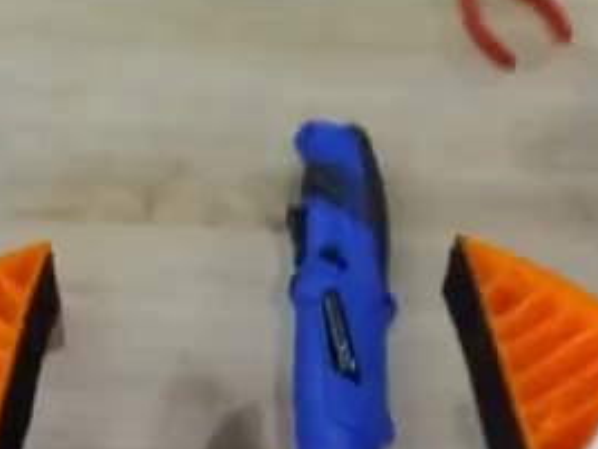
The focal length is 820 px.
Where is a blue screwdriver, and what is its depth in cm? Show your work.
Position in the image: (342, 298)
Endpoints: (296, 330), (388, 327)
Size in pixels = √((388 - 296)² + (330 - 327)²) = 92 px
Physical size ≈ 4.7 cm
Depth = focal length · physical size / size in pixels = 820 · 4.7 / 92 = 41.9 cm
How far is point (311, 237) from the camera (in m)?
0.437
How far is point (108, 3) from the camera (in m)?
0.552
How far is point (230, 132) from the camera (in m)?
0.505
